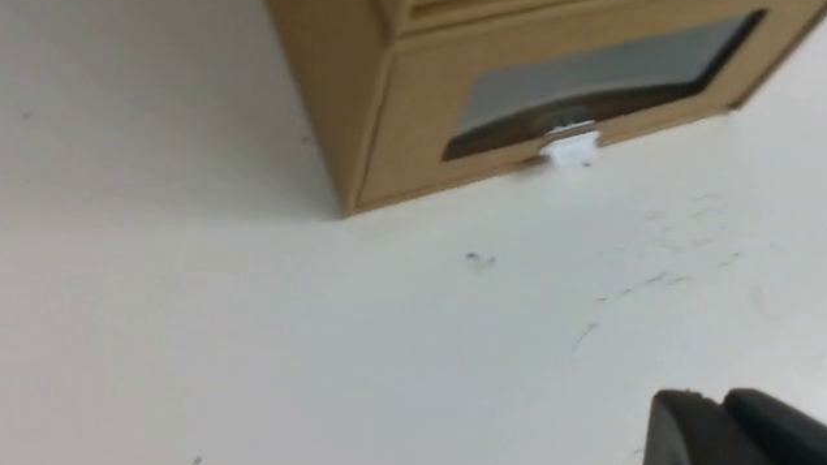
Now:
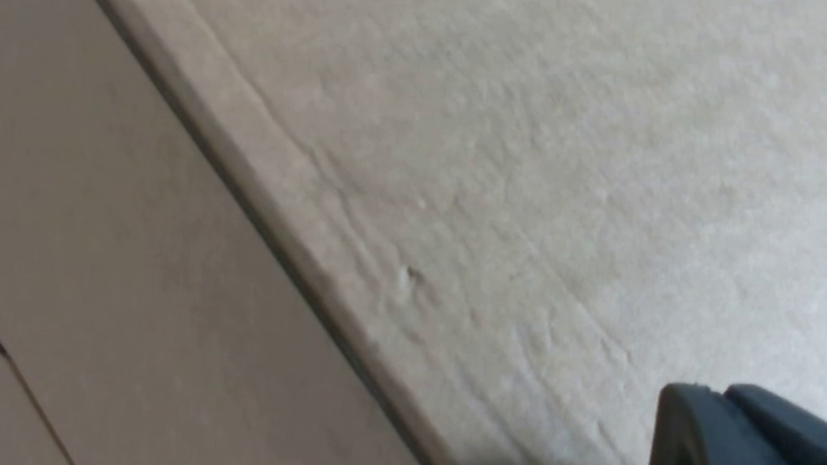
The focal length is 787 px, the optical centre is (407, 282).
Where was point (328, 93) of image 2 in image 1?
out of view
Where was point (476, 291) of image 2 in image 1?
out of view
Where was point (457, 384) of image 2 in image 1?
out of view
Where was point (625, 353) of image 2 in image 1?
out of view
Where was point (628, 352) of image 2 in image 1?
out of view
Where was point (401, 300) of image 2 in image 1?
out of view
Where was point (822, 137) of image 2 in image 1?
out of view
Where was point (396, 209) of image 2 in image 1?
out of view
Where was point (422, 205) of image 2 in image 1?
out of view
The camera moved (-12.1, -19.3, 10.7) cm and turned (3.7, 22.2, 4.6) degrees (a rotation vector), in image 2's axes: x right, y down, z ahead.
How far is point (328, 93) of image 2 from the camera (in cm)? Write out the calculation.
In image 1: out of view, so can't triangulate
Depth ≈ 14.8 cm
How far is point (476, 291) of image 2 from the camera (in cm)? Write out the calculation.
In image 1: out of view, so can't triangulate
Depth ≈ 13.8 cm
